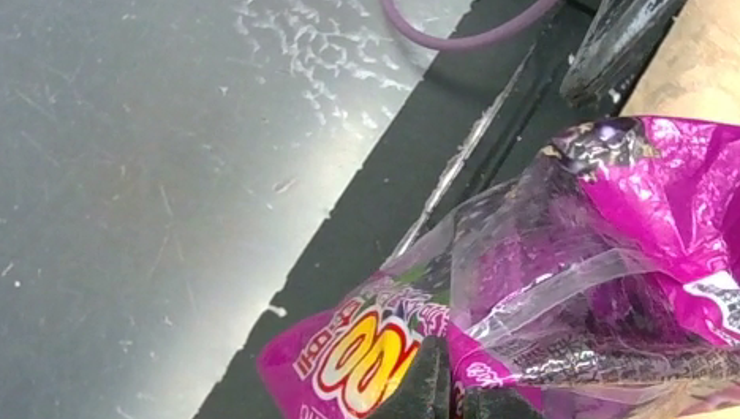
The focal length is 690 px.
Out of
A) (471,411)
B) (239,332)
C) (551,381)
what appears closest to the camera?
(471,411)

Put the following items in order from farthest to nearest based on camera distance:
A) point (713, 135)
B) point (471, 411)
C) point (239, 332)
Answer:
point (239, 332), point (713, 135), point (471, 411)

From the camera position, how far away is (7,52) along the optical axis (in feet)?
1.575

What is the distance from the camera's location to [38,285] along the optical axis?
1.402ft

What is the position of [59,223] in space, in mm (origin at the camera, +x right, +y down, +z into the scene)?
(-183, 10, 437)

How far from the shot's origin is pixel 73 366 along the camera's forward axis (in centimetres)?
40.9

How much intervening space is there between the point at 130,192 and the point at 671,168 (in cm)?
35.5

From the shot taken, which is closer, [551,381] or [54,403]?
[551,381]

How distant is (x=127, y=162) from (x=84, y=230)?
1.87 inches

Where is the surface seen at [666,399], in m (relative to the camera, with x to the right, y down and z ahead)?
(0.060, 0.038, 0.129)

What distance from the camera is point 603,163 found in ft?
0.505

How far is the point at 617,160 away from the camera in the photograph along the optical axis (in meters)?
0.153

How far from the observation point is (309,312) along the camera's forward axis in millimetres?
394

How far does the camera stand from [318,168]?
0.420 m

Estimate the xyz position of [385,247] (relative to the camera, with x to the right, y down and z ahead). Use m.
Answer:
(0.010, 0.022, 0.398)

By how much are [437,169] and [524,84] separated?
0.075 m

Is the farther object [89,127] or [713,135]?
[89,127]

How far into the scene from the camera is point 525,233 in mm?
147

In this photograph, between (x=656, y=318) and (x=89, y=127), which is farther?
(x=89, y=127)

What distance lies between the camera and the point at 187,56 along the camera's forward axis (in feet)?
1.503

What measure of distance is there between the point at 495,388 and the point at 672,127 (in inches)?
3.27

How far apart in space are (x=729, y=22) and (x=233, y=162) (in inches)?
12.48

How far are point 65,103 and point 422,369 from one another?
406 millimetres
